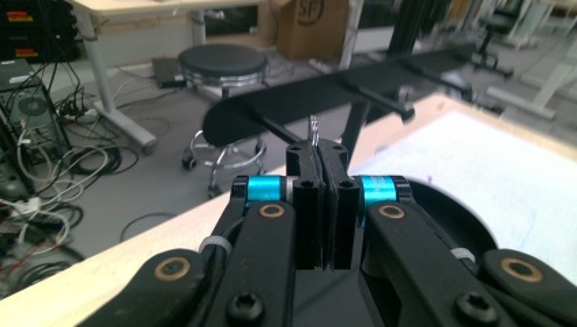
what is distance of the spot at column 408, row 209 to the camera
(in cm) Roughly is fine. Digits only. 7
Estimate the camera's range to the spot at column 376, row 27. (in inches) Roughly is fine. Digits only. 90
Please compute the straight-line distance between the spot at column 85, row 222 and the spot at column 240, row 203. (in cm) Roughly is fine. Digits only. 119
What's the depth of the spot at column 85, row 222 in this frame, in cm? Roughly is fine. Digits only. 103
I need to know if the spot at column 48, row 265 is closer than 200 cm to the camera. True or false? True
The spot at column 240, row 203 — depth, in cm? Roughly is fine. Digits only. 9
